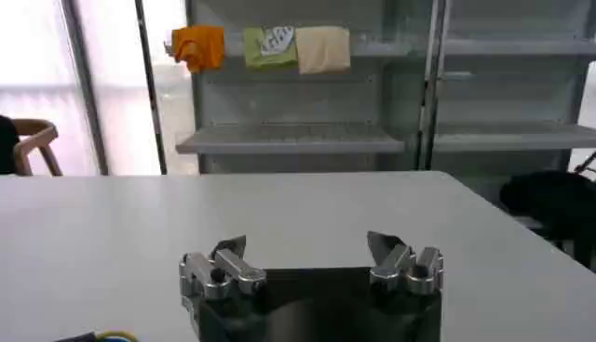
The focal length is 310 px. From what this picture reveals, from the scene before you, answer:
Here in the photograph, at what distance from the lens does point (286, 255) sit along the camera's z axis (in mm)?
394

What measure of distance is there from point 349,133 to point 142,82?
1212 mm

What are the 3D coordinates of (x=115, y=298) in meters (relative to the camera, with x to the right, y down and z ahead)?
(-0.195, 0.128, 0.320)

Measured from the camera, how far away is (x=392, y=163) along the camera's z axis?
4.667 feet

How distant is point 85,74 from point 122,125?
0.327m

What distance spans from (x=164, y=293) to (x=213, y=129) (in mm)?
1207

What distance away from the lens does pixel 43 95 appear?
178.3 centimetres

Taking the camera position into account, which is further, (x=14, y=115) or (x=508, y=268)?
(x=14, y=115)

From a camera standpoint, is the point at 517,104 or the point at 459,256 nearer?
the point at 459,256

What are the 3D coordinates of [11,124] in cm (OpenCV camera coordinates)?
(-154.5, -28.1, 162.8)

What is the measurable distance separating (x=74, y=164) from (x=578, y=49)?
261.8 cm

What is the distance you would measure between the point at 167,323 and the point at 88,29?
6.340 feet

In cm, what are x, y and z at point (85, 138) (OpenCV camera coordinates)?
(-131.5, -23.0, 185.6)

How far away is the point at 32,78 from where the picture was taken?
1.753 meters

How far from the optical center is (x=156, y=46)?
1632 mm

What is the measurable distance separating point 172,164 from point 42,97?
0.948m

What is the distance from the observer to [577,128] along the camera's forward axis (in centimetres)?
145.2

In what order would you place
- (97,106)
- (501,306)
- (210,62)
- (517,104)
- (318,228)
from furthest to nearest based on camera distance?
(97,106)
(517,104)
(210,62)
(318,228)
(501,306)

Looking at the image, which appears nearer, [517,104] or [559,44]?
[559,44]

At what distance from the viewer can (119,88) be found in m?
1.735

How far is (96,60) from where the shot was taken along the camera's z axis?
169.2cm

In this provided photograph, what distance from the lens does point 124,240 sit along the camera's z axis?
16.94 inches

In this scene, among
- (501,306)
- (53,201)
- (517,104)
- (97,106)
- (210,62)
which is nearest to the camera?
(501,306)
